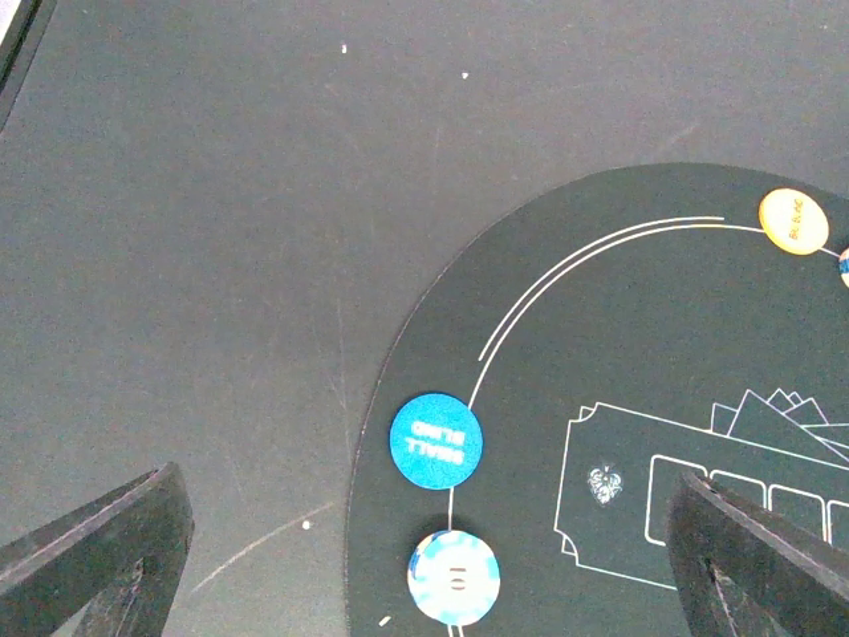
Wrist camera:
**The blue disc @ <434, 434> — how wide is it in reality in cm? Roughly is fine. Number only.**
5

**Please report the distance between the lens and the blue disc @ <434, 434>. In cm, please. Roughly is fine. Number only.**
27

